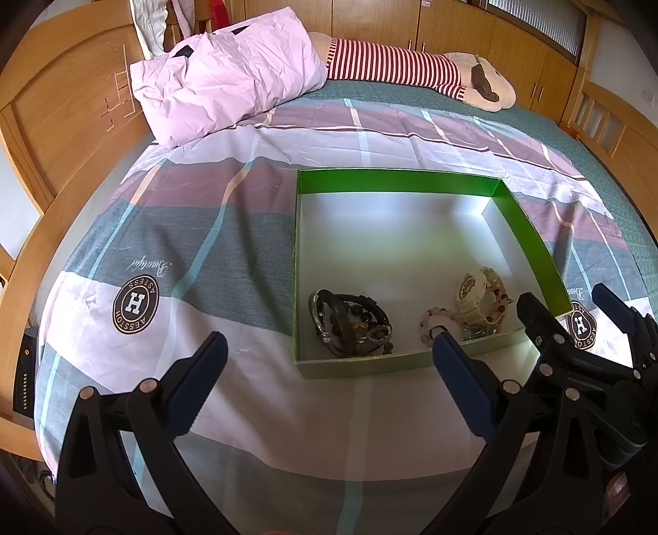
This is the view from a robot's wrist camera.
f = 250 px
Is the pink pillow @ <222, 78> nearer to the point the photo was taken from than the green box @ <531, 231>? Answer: no
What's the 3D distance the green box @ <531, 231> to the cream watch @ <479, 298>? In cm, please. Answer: 11.9 centimeters
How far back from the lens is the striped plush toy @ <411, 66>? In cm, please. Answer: 69.9 centimeters
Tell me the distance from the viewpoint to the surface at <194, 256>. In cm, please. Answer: 28.6 centimeters
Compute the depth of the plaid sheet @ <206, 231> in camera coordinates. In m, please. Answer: 0.311 meters
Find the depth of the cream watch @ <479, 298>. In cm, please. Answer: 21.8 centimeters
